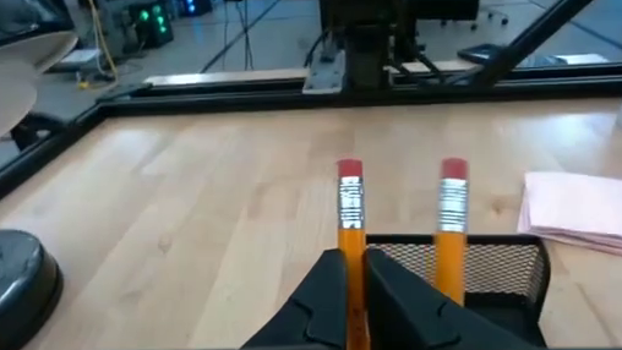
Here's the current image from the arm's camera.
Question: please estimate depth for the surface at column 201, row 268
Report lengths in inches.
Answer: About 11.2 inches.

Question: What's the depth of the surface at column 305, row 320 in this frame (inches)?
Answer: About 2.6 inches.

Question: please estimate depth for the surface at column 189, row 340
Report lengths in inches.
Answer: About 9.2 inches.

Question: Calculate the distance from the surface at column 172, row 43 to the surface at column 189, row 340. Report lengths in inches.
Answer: About 187.4 inches.

